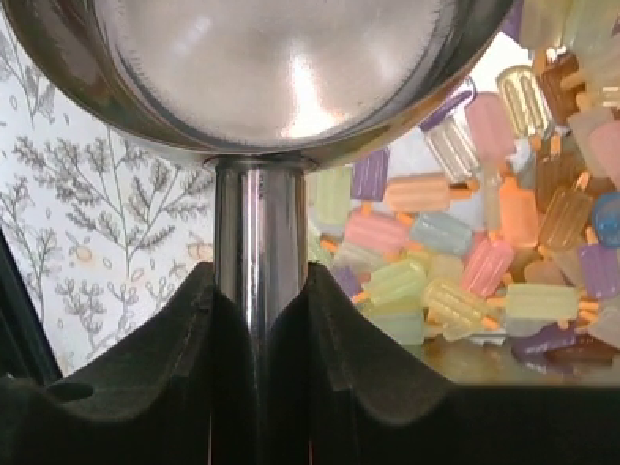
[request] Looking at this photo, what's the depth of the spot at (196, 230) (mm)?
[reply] 305
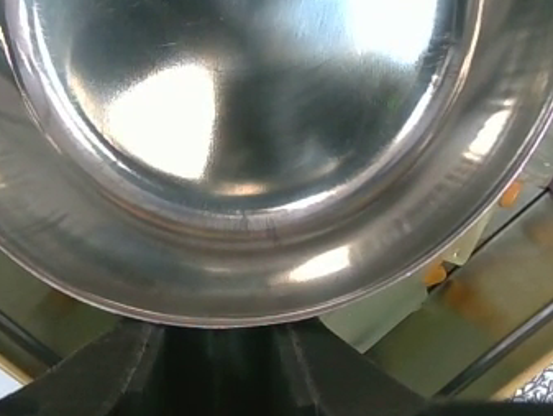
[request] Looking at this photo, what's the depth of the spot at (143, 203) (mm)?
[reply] 105
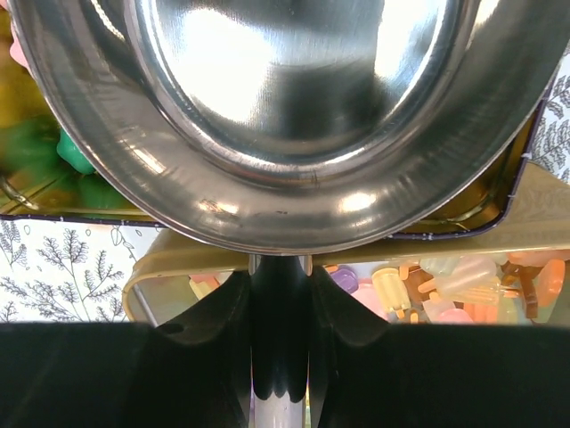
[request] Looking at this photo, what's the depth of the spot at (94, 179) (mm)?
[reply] 155
